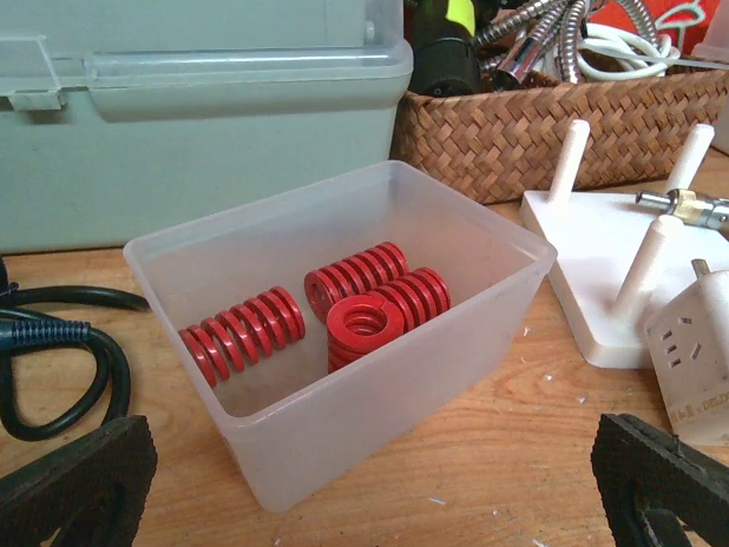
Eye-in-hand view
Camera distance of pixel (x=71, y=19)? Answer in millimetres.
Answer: 223 mm
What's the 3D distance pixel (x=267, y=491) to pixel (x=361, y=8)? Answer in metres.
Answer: 0.236 m
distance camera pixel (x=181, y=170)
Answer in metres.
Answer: 0.267 m
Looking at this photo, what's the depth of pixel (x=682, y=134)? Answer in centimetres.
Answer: 35.3 cm
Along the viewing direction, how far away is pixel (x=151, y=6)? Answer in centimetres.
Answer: 22.6 cm
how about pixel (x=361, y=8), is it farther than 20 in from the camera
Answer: Nope
